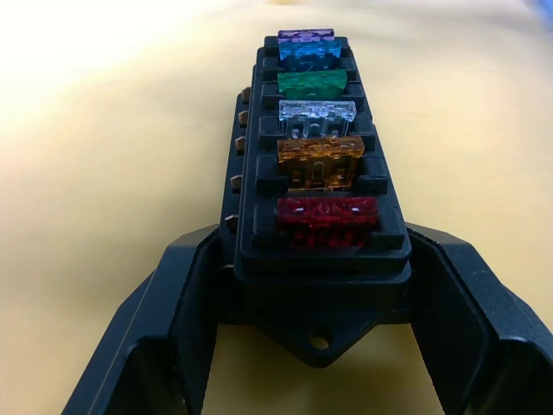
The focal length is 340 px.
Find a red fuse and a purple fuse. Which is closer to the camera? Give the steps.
Red fuse: pixel (314, 220), depth ≈ 6.7 cm
Purple fuse: pixel (306, 35), depth ≈ 13.3 cm
Compare the depths: 6.7 < 13.3
Closer to the camera: red fuse
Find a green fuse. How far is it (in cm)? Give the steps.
Location: (323, 84)
Opposite edges: (278, 88), (345, 83)
Apparent span = √((345 - 278)² + (88 - 83)²) = 67 px
Actual span ≈ 2.3 cm
Depth = focal length · actual span / apparent span = 340 · 2.3 / 67 = 11.7 cm
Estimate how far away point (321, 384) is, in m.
0.080
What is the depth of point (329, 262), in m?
0.070
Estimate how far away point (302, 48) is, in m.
0.124
